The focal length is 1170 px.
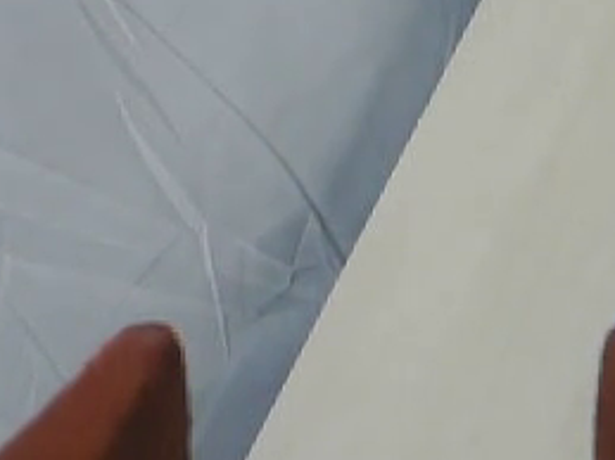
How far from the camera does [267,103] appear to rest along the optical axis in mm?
759

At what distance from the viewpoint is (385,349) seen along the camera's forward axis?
63.9 centimetres

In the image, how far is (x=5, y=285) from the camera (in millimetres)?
709

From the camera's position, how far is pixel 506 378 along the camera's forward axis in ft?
1.761

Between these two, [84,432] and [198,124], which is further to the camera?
[198,124]

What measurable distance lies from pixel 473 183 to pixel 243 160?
0.178 m

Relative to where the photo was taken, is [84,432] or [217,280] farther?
[217,280]

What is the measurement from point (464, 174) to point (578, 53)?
95 millimetres

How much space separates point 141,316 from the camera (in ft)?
2.447

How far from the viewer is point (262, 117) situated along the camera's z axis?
2.489 feet

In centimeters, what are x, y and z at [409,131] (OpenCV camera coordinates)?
(7.1, -6.8, 80.3)

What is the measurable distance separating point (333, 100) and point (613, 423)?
26.47 inches

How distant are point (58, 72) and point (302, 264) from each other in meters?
0.205

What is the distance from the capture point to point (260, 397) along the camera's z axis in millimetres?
787

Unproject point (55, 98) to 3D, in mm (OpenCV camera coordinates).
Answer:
(-150, -79, 703)

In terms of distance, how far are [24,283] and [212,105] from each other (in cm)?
15.6

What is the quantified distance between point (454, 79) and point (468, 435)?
257mm

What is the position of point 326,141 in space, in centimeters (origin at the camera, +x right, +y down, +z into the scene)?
(1.3, -5.9, 78.0)

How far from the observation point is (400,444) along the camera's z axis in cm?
58.7

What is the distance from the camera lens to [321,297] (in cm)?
79.6
